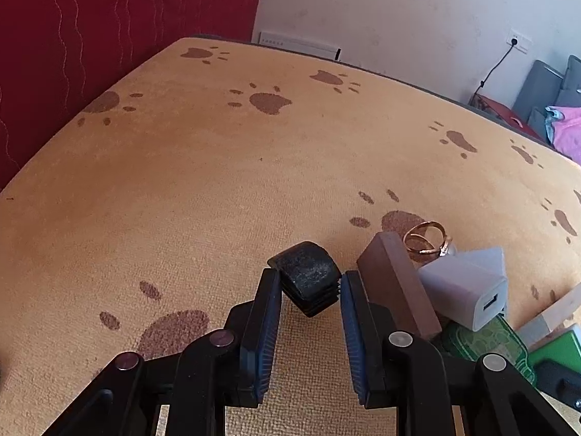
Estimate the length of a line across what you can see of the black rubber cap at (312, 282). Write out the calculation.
Real size ≈ 2.9 cm
Edges: (291, 247), (327, 307)
Size in pixels = √((327 - 291)² + (307 - 247)²) = 70 px
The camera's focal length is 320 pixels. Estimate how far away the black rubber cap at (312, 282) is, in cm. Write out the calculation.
Distance = focal length × real size / size in pixels = 320 × 2.9 / 70 = 13.3 cm
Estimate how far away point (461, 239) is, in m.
0.211
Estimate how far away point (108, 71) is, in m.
0.257
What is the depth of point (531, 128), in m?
1.338
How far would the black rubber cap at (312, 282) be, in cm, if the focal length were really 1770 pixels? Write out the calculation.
Distance = focal length × real size / size in pixels = 1770 × 2.9 / 70 = 73.3 cm
